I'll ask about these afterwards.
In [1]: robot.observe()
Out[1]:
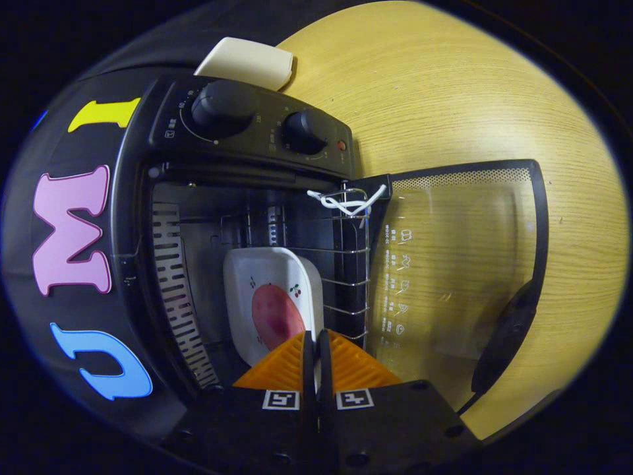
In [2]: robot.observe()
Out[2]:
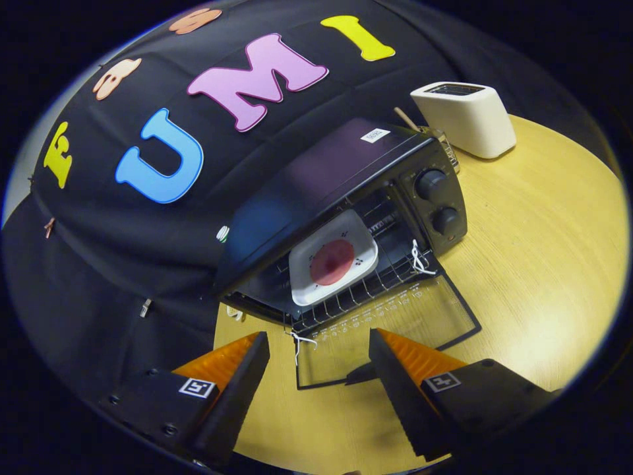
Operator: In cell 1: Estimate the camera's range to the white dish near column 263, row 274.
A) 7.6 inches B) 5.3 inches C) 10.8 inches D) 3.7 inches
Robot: A
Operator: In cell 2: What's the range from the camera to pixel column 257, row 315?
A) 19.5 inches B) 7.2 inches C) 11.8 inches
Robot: C
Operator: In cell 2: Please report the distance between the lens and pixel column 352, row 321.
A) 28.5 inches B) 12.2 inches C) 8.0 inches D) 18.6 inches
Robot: B
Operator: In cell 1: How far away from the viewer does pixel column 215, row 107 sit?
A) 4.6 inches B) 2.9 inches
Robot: B
